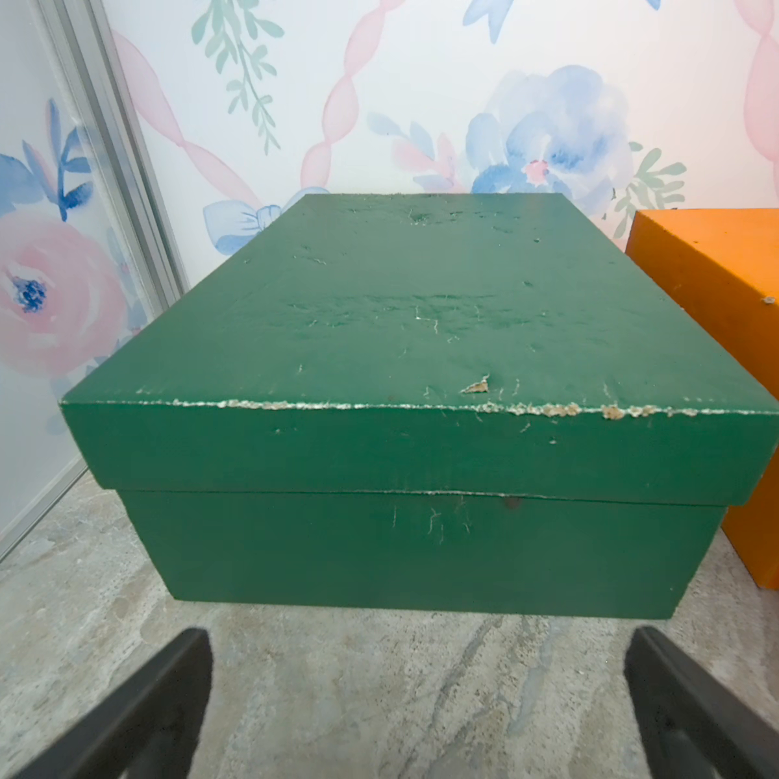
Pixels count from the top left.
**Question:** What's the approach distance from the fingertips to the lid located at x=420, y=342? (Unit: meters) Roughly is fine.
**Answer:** 0.11 m.

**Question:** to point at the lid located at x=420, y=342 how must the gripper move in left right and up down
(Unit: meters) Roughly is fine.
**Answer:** Left by 0.00 m; up by 0.03 m.

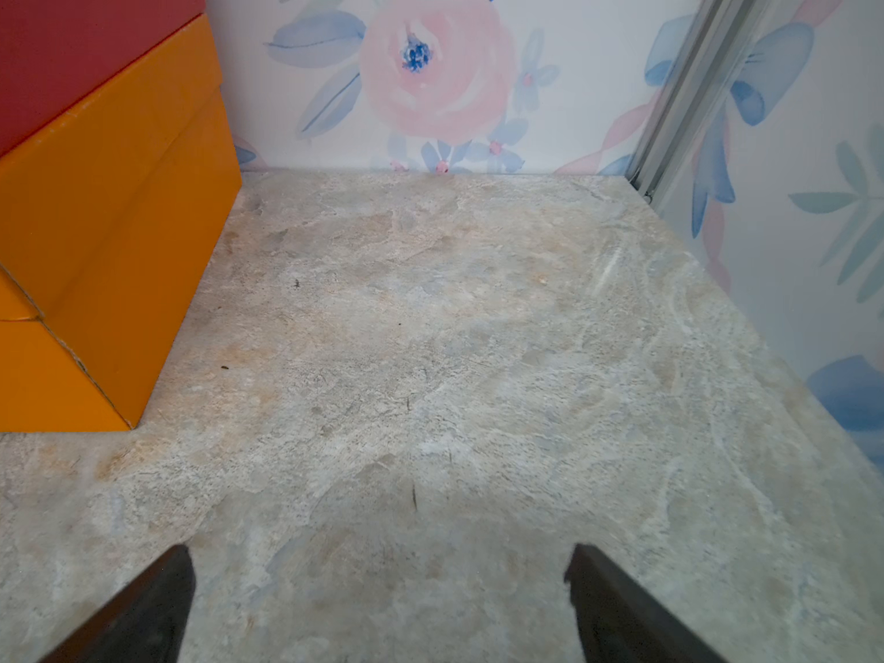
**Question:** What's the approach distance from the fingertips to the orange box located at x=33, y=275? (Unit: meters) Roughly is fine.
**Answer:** 0.07 m.

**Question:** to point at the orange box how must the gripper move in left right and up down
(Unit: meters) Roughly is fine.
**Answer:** Left by 0.13 m; up by 0.05 m.

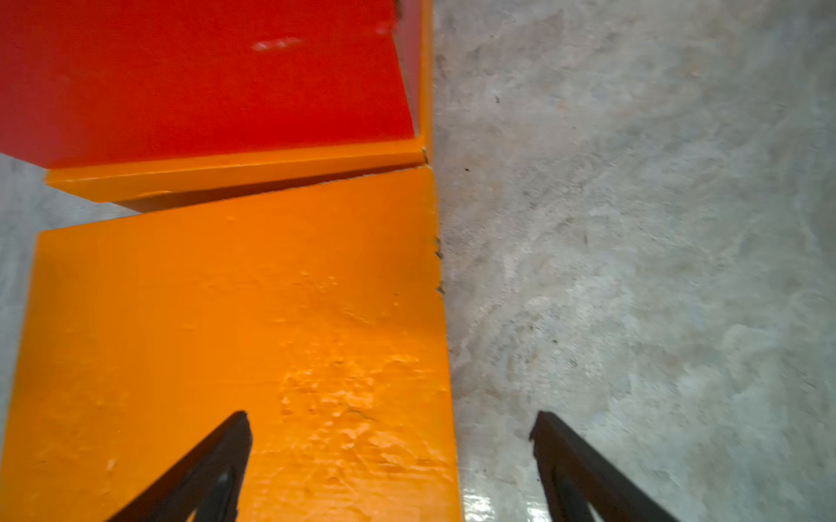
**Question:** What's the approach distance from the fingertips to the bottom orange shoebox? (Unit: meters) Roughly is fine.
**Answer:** 0.09 m.

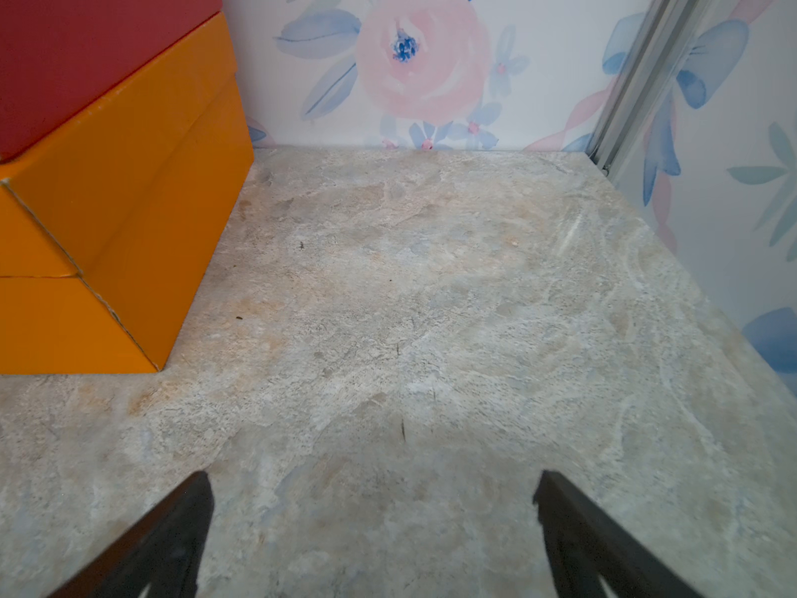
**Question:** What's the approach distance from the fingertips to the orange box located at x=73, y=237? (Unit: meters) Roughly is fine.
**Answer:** 0.07 m.

